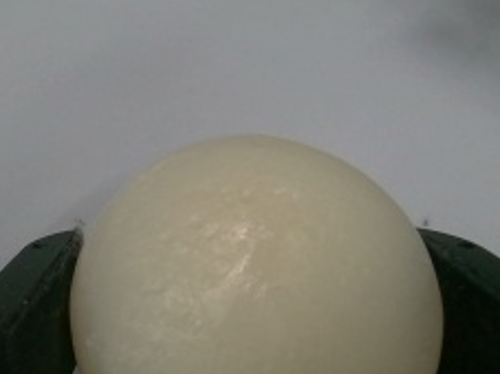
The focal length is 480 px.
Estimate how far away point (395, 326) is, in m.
0.072
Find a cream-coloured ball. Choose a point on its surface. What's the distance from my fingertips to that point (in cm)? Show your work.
Where the fingertips would meet: at (237, 265), depth: about 11.4 cm
Cream-coloured ball: at (256, 306), depth: about 6.9 cm
Ahead = object depth - fingertip depth = 6.9 - 11.4 = -4.5 cm
Right of the fingertips: about -0.1 cm
Down from the fingertips: about 0.3 cm
Straight-line distance = sqrt(ahead^2 + right^2 + down^2) = sqrt((-4.5)^2 + (-0.1)^2 + 0.3^2) = 4.5 cm
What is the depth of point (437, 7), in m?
0.163
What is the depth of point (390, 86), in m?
0.147
